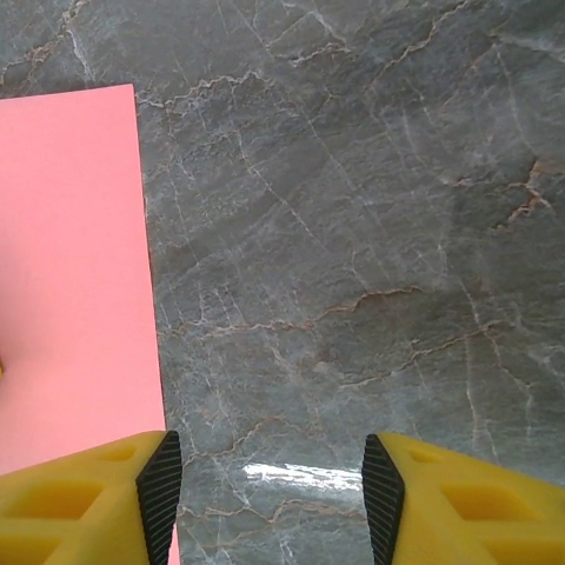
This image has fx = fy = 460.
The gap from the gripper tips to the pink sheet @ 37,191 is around 13.1 centimetres.
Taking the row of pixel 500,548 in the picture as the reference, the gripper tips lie above it.
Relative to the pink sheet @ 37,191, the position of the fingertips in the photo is lower.
